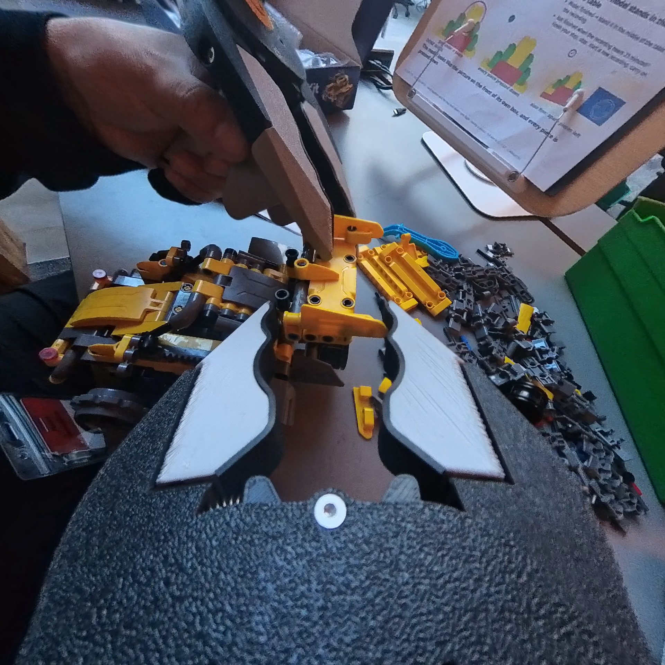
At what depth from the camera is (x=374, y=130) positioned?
47.2 cm

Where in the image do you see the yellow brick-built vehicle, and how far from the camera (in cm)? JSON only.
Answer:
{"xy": [201, 306], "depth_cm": 14.0}

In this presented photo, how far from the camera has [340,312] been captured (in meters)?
0.134

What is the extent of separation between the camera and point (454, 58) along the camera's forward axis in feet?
1.186

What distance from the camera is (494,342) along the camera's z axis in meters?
0.269

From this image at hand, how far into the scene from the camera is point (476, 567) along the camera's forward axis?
0.045 metres

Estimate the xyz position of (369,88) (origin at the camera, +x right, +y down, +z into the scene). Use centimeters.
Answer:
(7.4, -49.3, 56.3)

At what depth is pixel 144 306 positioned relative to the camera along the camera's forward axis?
0.477 ft

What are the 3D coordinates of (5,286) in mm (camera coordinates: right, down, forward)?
(-1054, -148, 900)

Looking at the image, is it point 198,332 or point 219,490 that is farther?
point 198,332

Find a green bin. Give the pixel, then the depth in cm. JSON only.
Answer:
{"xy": [622, 298], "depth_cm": 28.9}

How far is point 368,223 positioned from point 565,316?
311 millimetres

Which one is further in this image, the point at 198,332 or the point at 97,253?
the point at 97,253

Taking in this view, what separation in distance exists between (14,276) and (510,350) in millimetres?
1356

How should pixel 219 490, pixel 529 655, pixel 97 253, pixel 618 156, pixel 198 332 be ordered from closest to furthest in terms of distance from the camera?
1. pixel 529 655
2. pixel 219 490
3. pixel 198 332
4. pixel 97 253
5. pixel 618 156

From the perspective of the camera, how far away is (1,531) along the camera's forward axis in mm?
160

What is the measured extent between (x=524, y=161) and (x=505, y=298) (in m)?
0.159

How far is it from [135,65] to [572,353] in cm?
42.2

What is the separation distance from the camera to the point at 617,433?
0.846ft
